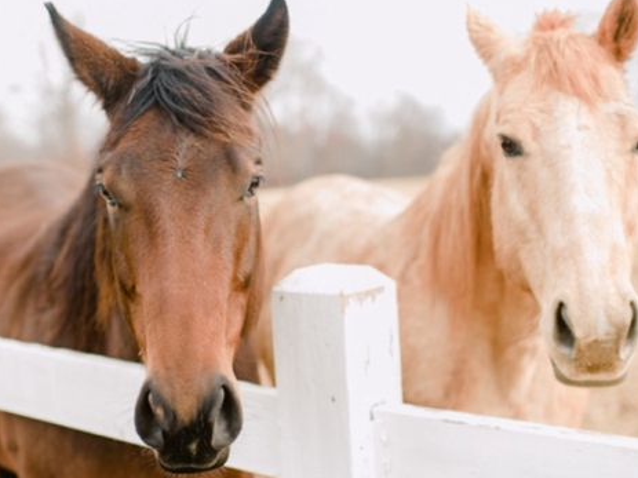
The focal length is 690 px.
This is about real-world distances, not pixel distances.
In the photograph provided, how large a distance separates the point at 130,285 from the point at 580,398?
6.48ft

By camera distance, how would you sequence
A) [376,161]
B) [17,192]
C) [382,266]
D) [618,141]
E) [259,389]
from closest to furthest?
[259,389]
[618,141]
[382,266]
[17,192]
[376,161]

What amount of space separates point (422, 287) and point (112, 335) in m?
1.20

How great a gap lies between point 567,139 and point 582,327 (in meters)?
0.54

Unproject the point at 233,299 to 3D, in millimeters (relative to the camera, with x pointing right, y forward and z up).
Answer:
(-197, 1585, -138)

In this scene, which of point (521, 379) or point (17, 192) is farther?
point (17, 192)

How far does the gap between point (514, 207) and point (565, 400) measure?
990 millimetres

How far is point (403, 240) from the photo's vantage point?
120 inches

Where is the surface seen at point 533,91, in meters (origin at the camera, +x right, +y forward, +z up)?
(0.64, 2.07, 0.44)

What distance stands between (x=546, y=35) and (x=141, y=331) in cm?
154

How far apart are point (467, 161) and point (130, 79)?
1.30 metres

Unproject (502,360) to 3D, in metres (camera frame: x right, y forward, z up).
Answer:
(0.66, 2.56, -0.44)

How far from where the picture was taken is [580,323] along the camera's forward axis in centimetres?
172

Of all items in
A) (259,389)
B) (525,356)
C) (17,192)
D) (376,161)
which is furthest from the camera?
(376,161)

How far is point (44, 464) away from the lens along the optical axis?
2.28 m

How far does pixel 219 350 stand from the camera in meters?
1.37

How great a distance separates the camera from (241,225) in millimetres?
1627

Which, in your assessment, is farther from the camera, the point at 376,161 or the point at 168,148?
the point at 376,161

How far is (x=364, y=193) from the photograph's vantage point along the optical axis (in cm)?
457

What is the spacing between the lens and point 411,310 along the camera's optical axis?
108 inches

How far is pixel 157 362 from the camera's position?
1.32 metres

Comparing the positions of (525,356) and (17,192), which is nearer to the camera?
(525,356)

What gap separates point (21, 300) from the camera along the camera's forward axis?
2730 millimetres
